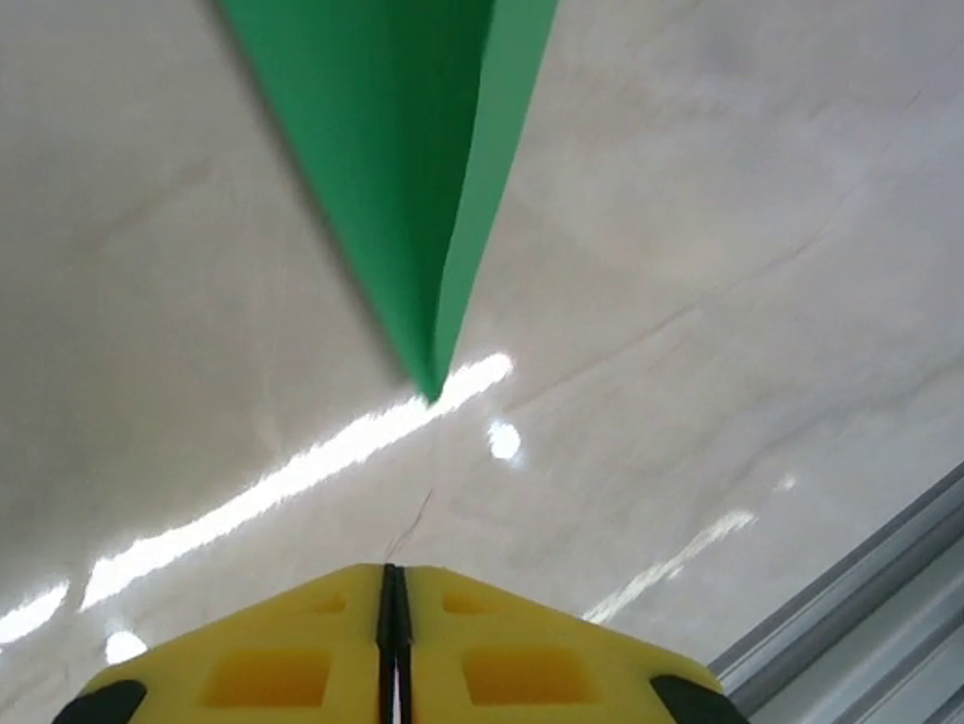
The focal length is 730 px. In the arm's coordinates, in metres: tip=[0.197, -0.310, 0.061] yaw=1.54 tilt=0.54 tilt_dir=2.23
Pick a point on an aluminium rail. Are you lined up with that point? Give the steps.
Aluminium rail: pixel (898, 566)
Going straight down, the gripper lands at: (288, 492)
Offset right in the image ≈ 0.188 m
Offset up in the image ≈ -0.052 m
Image right, in the arm's axes = (cos(yaw), sin(yaw)) = (cos(1.54), sin(1.54)) = (0.031, 1.000)
Image up, in the arm's axes = (-sin(yaw), cos(yaw)) = (-1.000, 0.031)
Move = offset right × image right + offset up × image up = 0.188 × (0.031, 1.000) + (-0.052) × (-1.000, 0.031) = (0.058, 0.186) m
Target = tip + move = (0.197, -0.310) + (0.058, 0.186) = (0.255, -0.124) m
Distance to move = √(0.058² + 0.186²) = 0.195 m
Lined up (within 0.02 m)? 0.195 ≥ 0.02, so no
